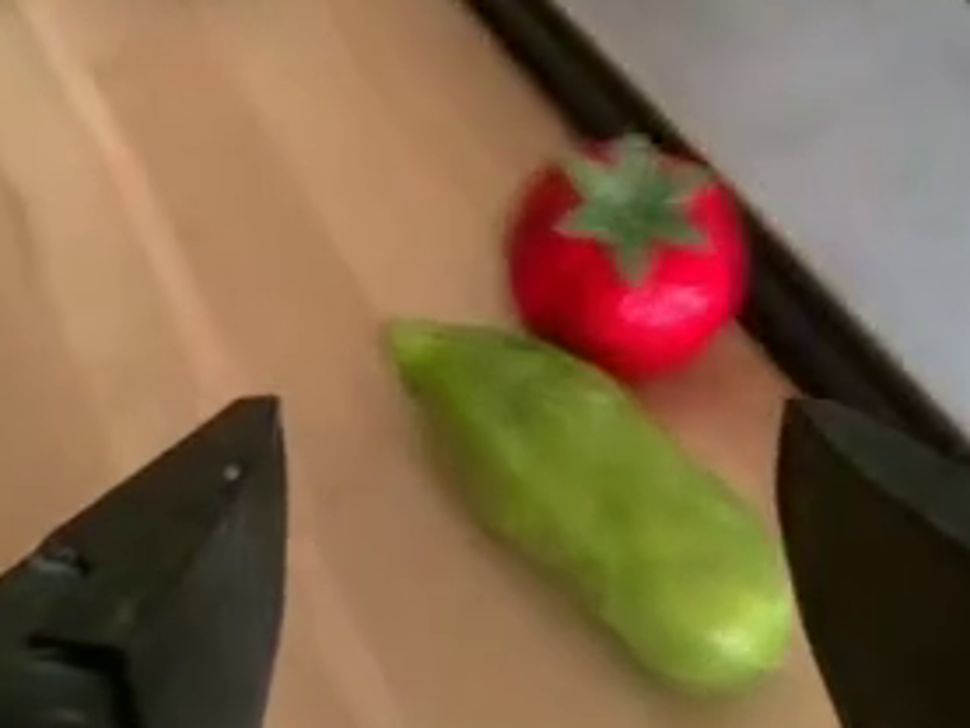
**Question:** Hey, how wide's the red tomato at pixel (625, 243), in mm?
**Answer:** Somewhere near 66 millimetres.

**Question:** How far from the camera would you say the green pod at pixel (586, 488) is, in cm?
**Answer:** The green pod at pixel (586, 488) sits about 27.8 centimetres away.

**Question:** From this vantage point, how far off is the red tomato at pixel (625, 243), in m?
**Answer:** It's roughly 0.307 metres from the lens.

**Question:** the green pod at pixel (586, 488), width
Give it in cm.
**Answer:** Roughly 4.6 centimetres.

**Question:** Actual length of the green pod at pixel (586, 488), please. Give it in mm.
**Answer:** I'd guess 130 millimetres.

